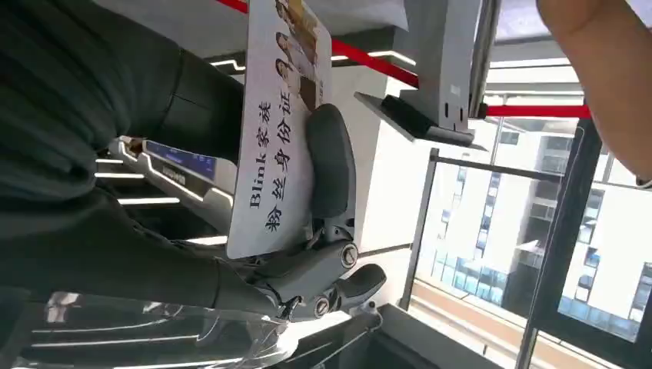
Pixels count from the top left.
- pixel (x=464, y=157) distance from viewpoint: 3.88 m
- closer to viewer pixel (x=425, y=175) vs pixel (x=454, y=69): pixel (x=454, y=69)
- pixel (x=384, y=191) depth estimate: 3.46 m
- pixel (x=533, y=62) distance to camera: 3.15 m
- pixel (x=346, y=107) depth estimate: 3.57 m
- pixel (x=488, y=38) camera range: 1.39 m
